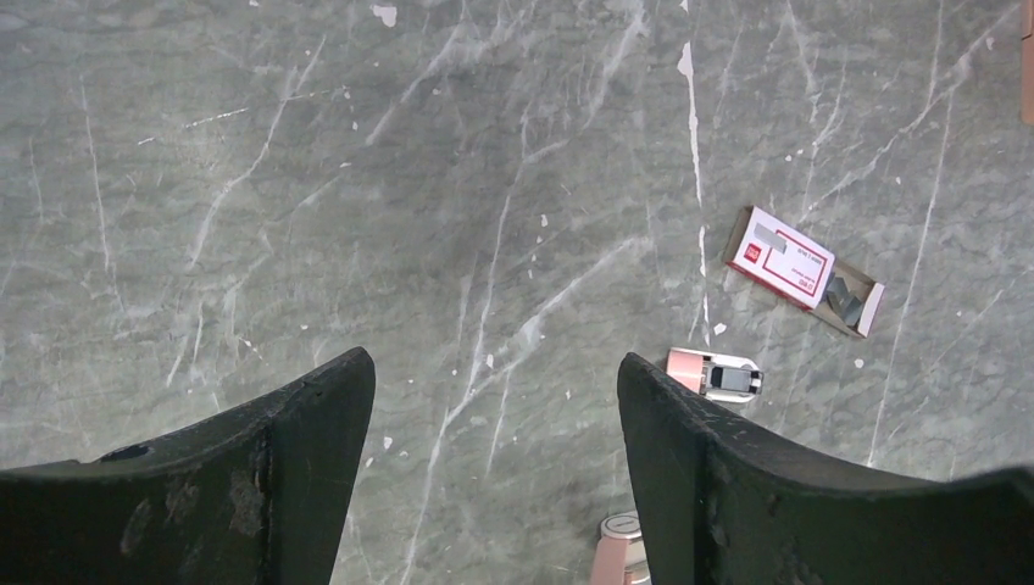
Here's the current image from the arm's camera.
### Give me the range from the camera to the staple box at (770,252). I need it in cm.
31.8

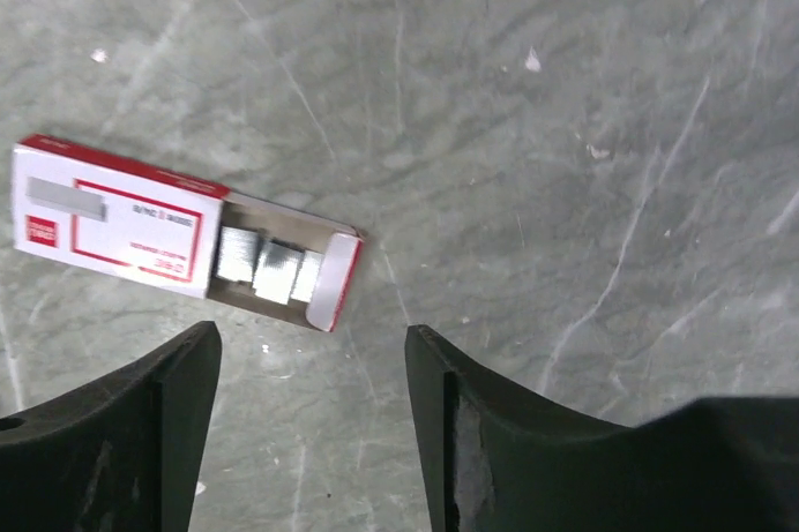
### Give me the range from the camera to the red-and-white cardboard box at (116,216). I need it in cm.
16.5

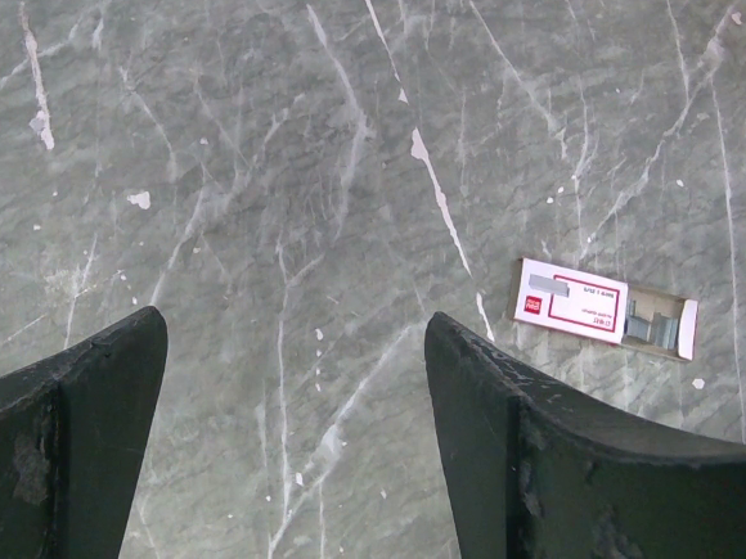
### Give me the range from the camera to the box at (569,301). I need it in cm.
33.4

